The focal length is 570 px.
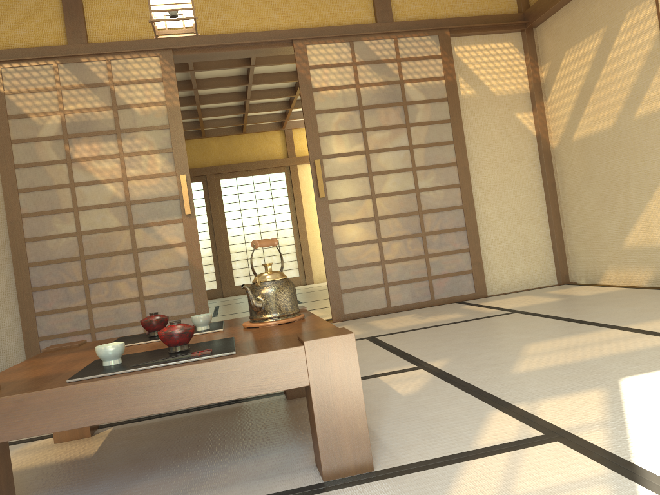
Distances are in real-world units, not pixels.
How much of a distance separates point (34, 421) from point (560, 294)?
3.76 metres

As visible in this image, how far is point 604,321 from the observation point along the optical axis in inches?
116

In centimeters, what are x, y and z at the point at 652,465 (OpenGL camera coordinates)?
(70, -47, -125)

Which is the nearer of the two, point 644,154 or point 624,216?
point 644,154

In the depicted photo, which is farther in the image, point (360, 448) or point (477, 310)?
point (477, 310)

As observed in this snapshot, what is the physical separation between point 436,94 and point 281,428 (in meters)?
3.56

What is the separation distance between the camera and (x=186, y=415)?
225cm

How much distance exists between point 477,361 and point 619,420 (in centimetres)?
93

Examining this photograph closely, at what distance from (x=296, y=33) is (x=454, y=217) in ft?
6.45

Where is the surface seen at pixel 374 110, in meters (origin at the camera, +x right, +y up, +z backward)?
(0.36, 1.11, -4.64)

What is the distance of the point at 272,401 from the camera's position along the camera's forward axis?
89.7 inches

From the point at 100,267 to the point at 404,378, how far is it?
9.11 feet

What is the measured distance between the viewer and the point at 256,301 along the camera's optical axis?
6.27ft

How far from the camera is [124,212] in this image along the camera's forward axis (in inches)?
168

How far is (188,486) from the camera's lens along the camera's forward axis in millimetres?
1507

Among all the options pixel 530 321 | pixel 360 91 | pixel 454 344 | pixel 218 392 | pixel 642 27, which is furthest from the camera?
pixel 360 91

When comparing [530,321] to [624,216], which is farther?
[624,216]

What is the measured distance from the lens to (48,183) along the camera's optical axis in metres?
4.18

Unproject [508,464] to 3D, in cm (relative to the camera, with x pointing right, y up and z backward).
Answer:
(42, -51, -136)

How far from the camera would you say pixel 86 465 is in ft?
5.93

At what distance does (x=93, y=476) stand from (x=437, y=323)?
243 centimetres

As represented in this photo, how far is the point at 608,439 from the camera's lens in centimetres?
142

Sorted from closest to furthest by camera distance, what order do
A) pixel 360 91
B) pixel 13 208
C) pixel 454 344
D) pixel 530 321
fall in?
pixel 454 344, pixel 530 321, pixel 13 208, pixel 360 91
